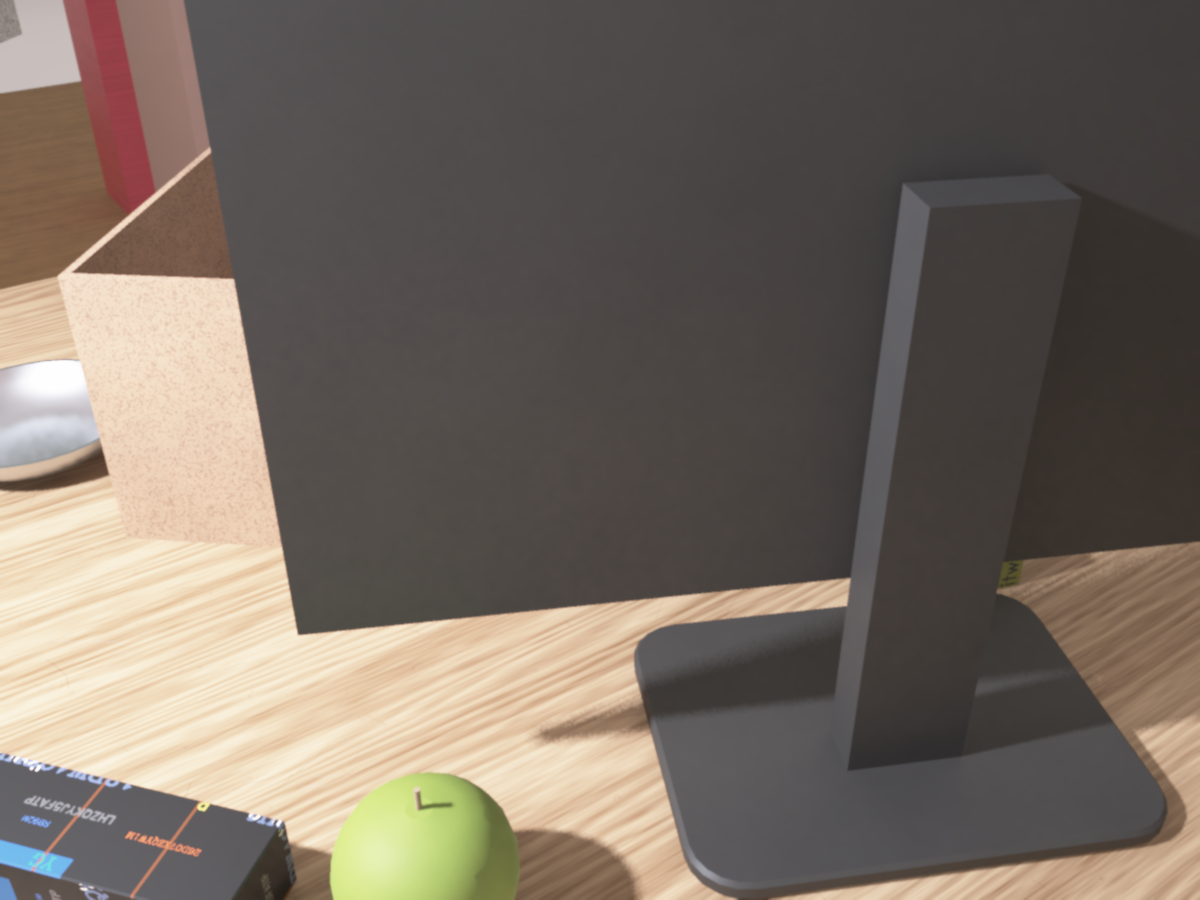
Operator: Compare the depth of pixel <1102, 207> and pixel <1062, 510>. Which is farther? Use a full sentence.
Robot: For pixel <1102, 207> versus pixel <1062, 510>, the deeper object is pixel <1062, 510>.
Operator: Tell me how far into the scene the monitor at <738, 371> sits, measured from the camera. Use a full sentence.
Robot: The scene depth at the monitor at <738, 371> is 46.2 cm.
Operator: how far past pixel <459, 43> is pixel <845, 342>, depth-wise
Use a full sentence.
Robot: Pixel <845, 342> is more remote from the camera than pixel <459, 43> by 8.0 cm.
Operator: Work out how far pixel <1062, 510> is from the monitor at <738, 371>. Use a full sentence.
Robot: A string stretched from pixel <1062, 510> to the monitor at <738, 371> would measure 17.0 cm.
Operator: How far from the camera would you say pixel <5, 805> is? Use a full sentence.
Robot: The range from the camera to pixel <5, 805> is 50.1 cm.
